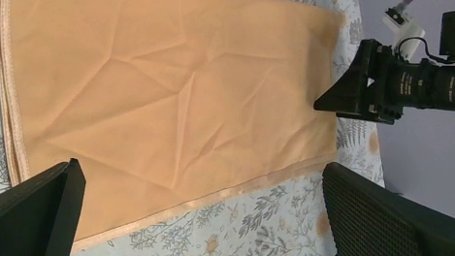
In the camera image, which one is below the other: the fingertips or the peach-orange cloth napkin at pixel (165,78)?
the fingertips
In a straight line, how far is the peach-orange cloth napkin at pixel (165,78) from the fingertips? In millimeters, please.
280 millimeters
